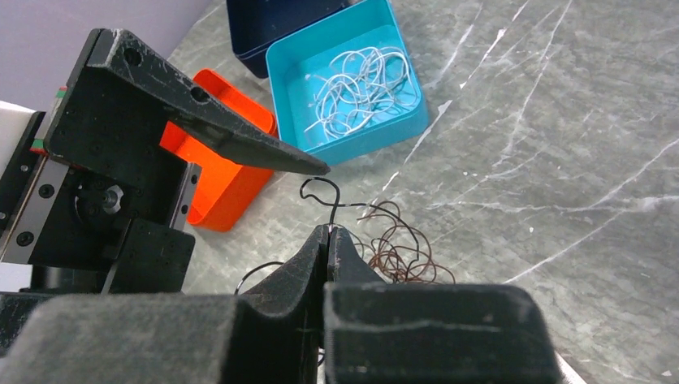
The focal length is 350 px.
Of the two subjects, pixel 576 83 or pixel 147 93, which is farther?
pixel 576 83

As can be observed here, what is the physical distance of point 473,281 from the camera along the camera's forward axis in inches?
14.91

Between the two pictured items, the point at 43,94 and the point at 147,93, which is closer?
the point at 147,93

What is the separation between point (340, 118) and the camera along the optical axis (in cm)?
49.0

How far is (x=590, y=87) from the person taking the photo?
1.268 feet

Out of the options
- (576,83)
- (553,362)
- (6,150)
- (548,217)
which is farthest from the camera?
(576,83)

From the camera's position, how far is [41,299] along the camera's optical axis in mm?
133

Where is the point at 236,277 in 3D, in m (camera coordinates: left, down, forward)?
(0.141, 0.117, 0.486)

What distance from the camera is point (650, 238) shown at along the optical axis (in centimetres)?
33.2

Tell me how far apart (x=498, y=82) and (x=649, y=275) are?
0.841 feet

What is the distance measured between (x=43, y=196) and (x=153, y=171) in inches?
2.25

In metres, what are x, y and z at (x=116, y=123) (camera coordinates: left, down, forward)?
(0.104, -0.032, 0.166)

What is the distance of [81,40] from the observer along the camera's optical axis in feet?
1.875

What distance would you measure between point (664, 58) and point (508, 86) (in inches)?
6.09

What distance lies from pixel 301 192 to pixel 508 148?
26.5 centimetres

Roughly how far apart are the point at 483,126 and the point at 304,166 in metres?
0.294

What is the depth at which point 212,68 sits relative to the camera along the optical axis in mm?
613

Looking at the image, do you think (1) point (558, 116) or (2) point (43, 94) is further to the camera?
(2) point (43, 94)

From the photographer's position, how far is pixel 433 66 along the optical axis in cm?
46.3

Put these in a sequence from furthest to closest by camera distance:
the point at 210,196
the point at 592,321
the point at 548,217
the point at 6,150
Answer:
the point at 210,196 > the point at 548,217 > the point at 592,321 > the point at 6,150

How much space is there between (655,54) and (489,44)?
0.568 feet

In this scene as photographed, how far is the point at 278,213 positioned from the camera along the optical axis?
19.22 inches

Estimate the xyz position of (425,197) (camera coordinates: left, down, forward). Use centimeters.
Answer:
(-10.3, 0.7, 42.1)
